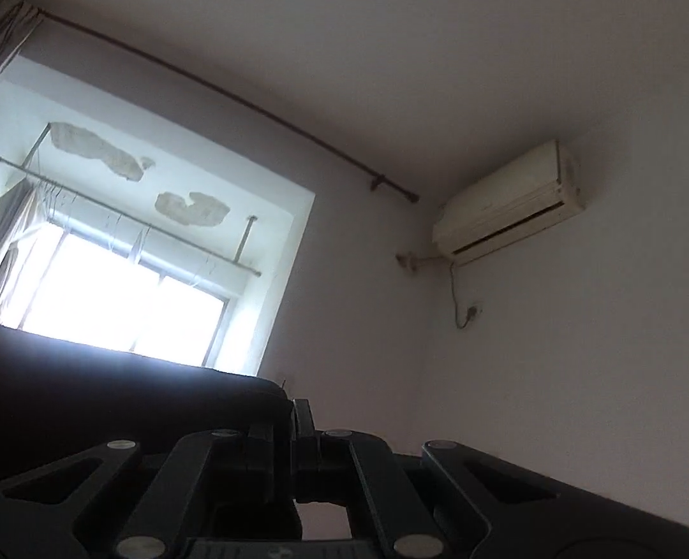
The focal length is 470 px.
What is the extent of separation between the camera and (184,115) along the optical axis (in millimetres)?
1978

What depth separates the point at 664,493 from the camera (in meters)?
0.911

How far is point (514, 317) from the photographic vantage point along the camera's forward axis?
174.9cm

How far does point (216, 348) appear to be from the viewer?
3.213 m

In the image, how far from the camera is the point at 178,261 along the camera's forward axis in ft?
10.206

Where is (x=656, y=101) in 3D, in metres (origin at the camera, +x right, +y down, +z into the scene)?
(1.193, -0.671, 1.423)

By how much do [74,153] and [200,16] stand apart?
1707mm

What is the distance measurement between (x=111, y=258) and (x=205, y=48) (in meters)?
1.763

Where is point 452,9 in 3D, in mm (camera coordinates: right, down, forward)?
(396, -930, 1428)

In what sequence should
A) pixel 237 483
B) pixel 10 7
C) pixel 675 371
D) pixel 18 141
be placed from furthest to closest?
pixel 18 141
pixel 10 7
pixel 675 371
pixel 237 483

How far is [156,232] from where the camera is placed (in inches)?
119.16

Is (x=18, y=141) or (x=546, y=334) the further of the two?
(x=18, y=141)

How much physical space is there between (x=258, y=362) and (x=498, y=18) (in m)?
1.568

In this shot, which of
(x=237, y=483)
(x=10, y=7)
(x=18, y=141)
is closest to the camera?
(x=237, y=483)

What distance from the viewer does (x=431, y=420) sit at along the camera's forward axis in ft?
6.209

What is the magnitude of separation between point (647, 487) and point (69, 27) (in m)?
2.842

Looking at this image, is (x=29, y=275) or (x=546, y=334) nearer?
(x=546, y=334)

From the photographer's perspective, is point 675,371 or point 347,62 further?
point 347,62

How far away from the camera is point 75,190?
9.300 ft

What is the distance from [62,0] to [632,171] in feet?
8.090

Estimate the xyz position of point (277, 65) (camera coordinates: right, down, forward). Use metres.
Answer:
(-0.264, -0.903, 1.851)

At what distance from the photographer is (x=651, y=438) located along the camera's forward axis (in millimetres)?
1027

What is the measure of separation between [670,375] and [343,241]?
4.849 ft
